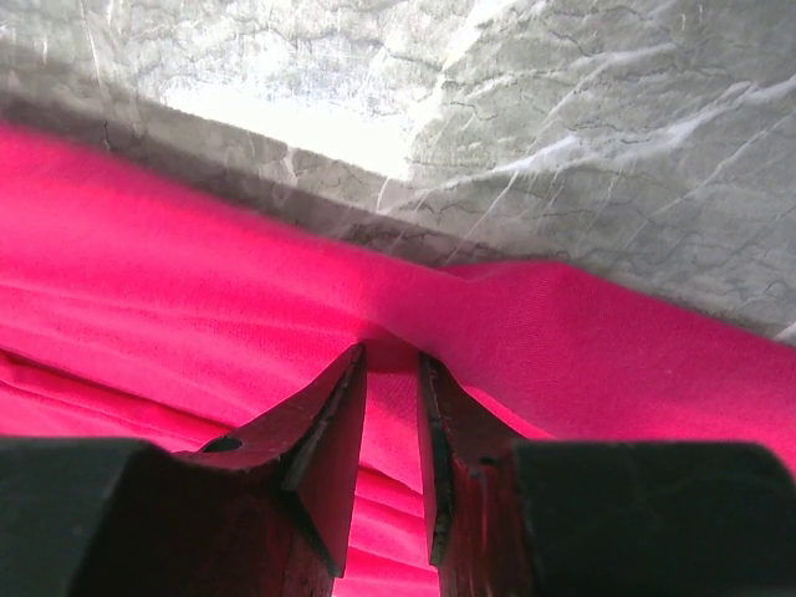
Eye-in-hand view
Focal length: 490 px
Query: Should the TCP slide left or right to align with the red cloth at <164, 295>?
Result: left
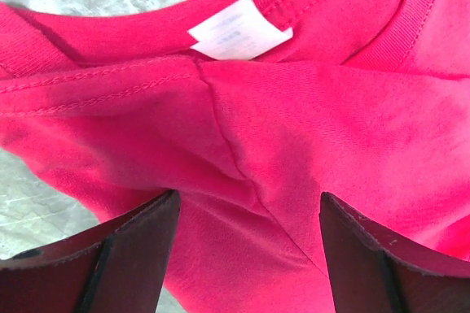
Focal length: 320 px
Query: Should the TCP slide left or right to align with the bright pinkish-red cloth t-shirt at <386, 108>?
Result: right
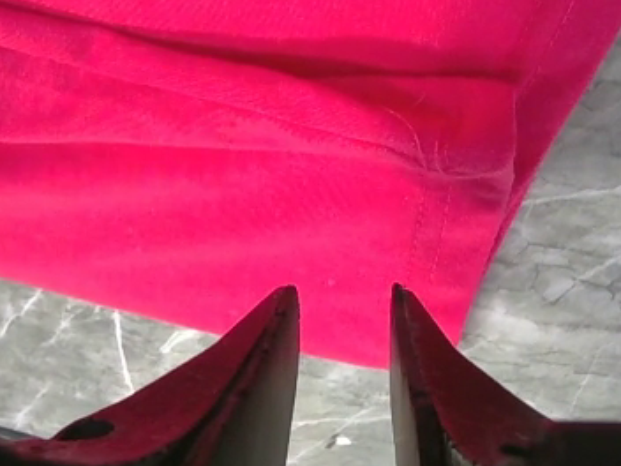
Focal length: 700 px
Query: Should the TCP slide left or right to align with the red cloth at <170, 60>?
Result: left
